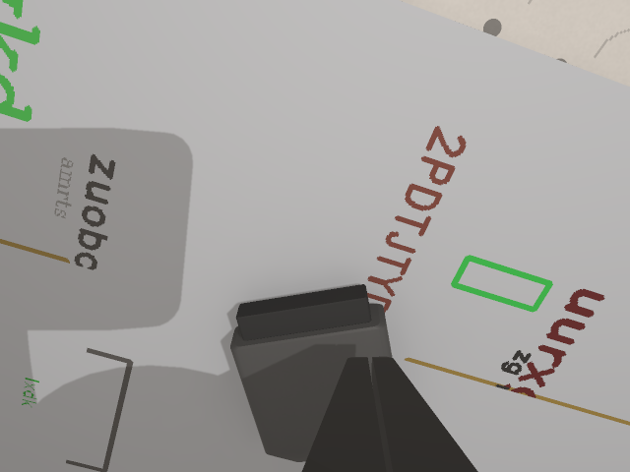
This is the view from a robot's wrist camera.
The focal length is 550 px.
how far away is the plug located at 302,359 from the point at 9,432
(Unit: cm)
9.3 centimeters
how far away is the point at 611,5 from the point at 240,419
(Unit: cm)
13.1 centimeters
how far away is the point at 189,85 from the point at 263,66
(Unit: cm)
1.6 centimeters
